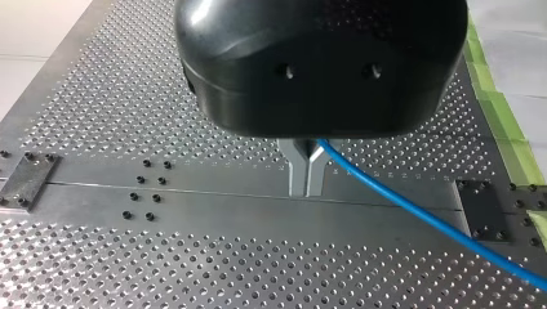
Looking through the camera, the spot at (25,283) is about 45.3 centimeters away.
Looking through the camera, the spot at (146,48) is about 76.8 centimeters away.
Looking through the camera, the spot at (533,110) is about 67.6 centimeters away.
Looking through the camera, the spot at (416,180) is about 56.7 centimeters away.
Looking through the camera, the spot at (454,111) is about 66.7 centimeters away.
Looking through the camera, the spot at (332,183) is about 56.0 centimeters away.
